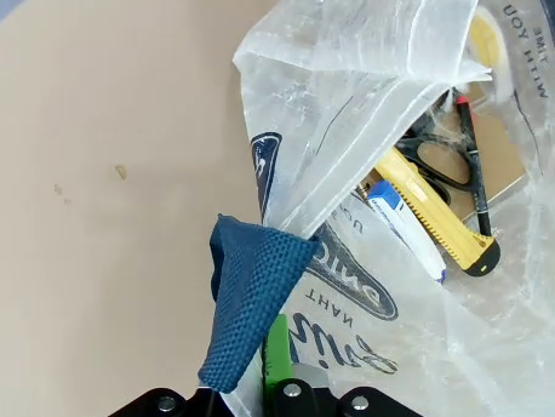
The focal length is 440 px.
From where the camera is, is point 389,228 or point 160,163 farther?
point 160,163

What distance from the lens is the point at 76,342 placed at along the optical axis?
13.81 inches

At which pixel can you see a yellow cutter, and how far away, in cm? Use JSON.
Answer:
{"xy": [436, 224], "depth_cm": 29.2}

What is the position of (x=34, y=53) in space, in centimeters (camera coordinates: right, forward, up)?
(-21.5, 33.1, 13.7)

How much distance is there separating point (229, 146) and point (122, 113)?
3.68 inches

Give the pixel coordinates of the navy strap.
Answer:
[242, 301]

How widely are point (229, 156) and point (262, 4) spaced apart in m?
0.132

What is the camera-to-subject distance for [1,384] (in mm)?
348

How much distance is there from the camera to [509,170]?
12.19 inches

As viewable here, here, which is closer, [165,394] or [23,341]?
[165,394]

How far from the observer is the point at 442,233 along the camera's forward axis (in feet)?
0.960

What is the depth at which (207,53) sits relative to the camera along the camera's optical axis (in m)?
0.341

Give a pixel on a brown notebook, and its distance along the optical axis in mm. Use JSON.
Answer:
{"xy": [501, 154], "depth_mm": 311}

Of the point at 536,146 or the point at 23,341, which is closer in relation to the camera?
the point at 536,146

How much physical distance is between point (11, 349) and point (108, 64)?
0.908ft

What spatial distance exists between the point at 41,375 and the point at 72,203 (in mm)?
168

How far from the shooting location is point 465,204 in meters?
0.313

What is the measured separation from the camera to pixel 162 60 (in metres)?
0.339

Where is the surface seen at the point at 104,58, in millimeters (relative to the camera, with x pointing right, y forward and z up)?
(-145, 336, 126)

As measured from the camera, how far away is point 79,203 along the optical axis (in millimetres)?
343
